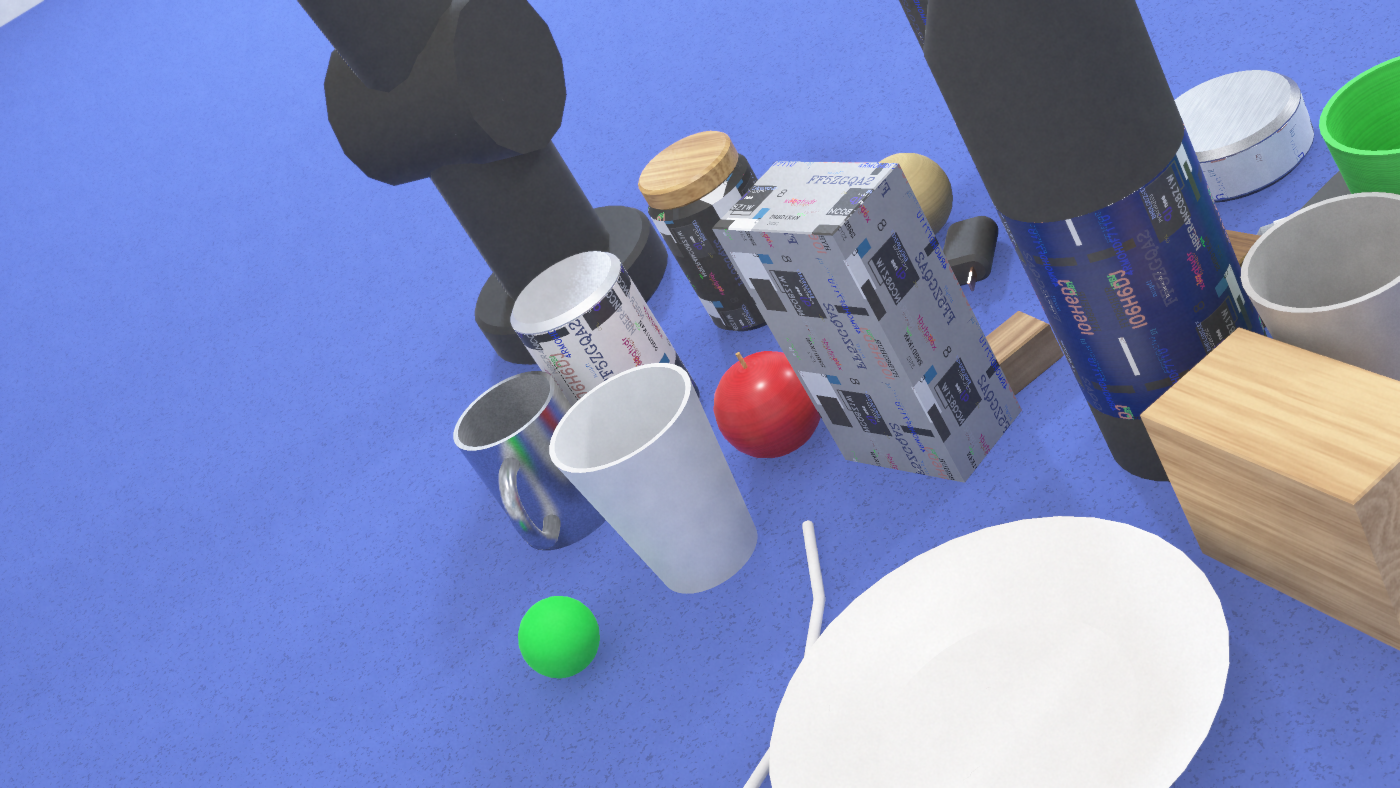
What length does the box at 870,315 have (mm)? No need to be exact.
184 mm
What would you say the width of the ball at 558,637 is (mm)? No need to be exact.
42 mm
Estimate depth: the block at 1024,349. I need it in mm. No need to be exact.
929 mm
